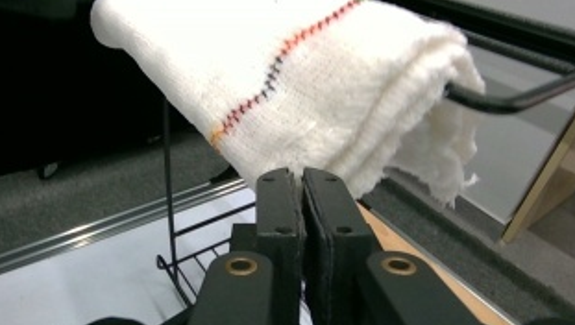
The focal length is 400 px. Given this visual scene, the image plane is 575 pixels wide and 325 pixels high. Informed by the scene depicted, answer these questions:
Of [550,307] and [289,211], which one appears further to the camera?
[550,307]

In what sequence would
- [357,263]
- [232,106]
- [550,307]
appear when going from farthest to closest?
[550,307]
[232,106]
[357,263]

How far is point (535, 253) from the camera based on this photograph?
1.37 m

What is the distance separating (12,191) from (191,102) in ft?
4.87

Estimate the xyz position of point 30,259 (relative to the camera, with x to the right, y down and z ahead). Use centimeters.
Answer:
(-74.6, 28.2, 110.6)

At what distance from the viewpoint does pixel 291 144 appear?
0.379 ft

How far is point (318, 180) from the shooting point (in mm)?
99

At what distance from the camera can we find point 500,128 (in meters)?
1.28

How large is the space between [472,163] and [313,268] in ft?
4.70

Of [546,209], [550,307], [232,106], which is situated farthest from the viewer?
[546,209]

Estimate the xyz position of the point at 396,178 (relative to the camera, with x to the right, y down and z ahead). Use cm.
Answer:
(43.2, 6.4, 163.4)

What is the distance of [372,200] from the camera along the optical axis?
1498 millimetres

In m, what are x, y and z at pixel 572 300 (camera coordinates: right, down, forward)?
(0.843, 0.410, 1.229)

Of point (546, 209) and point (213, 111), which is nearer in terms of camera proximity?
point (213, 111)

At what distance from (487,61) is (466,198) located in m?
0.47

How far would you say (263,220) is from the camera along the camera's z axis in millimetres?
80

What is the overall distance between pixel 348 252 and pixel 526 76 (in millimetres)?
1324

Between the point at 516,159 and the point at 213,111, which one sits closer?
the point at 213,111

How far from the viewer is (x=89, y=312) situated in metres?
0.32

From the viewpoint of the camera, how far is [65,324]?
31.2cm

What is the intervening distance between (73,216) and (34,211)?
0.13m

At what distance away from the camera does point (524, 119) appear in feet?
4.01

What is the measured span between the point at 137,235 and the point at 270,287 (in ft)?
1.23
